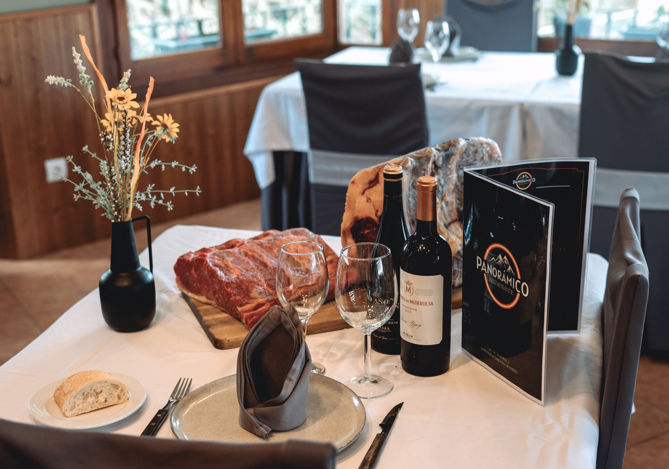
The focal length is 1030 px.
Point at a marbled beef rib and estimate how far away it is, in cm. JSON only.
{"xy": [243, 273], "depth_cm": 185.7}
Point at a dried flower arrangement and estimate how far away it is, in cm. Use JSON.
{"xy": [122, 146], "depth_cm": 167.6}
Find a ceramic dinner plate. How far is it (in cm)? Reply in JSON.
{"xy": [225, 413], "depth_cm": 151.9}
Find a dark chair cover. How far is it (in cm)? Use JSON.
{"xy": [356, 126], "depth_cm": 307.9}
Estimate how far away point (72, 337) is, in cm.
176.8
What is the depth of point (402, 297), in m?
1.581
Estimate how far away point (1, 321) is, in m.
3.390
